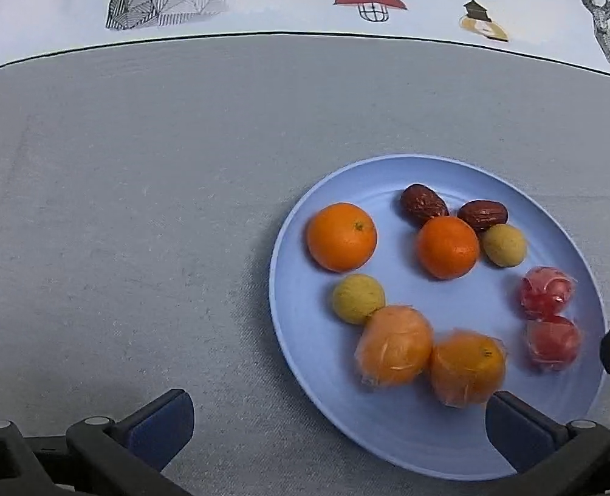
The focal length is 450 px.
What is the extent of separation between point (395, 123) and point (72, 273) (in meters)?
0.26

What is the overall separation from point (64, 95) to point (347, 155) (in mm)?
242

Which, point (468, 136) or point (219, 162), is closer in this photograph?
point (219, 162)

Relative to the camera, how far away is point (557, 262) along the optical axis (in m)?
0.26

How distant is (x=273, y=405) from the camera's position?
21.1cm

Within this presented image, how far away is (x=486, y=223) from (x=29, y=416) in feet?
0.95

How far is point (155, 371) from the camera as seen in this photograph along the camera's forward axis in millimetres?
215

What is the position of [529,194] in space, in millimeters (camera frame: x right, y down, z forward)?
(171, -44, 316)

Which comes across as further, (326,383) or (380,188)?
(380,188)

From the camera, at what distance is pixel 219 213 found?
0.28 meters

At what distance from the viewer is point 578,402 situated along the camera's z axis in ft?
0.67

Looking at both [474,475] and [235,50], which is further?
[235,50]

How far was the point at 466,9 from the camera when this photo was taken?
465 mm

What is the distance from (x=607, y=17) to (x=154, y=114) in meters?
0.64

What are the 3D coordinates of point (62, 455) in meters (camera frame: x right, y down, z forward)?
(-0.054, 0.044, 0.081)

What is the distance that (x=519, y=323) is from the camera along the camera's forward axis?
0.25 meters

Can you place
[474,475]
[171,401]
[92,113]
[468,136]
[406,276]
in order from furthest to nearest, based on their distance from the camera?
[468,136]
[92,113]
[406,276]
[474,475]
[171,401]

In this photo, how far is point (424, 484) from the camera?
0.636ft

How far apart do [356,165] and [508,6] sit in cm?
39.9

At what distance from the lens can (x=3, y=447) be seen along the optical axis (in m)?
0.07

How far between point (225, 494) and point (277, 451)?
0.108 ft

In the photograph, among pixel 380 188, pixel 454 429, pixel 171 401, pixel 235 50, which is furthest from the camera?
pixel 235 50

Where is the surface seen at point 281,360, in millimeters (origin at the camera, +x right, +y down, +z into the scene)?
(-12, 57, 225)
